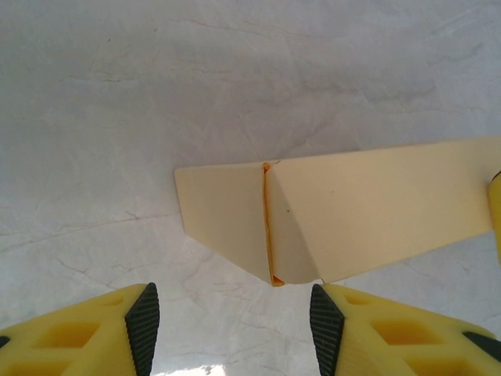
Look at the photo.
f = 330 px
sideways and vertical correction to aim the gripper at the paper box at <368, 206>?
Translate 4.6 cm to the right and 1.6 cm up.
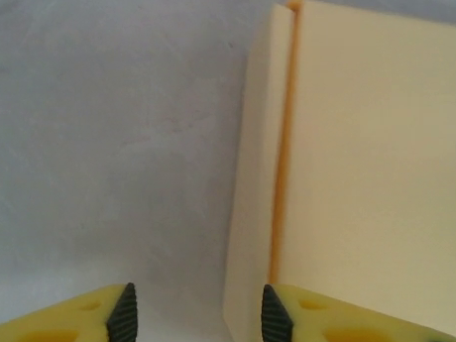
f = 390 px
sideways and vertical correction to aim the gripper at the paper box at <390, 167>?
Translate 5.8 cm to the right and 1.9 cm up.
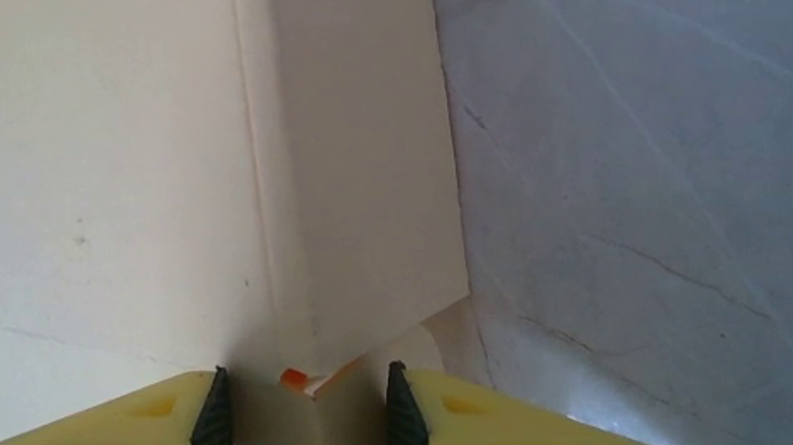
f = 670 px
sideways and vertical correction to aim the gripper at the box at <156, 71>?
Translate 2.3 cm to the left and 4.1 cm up.
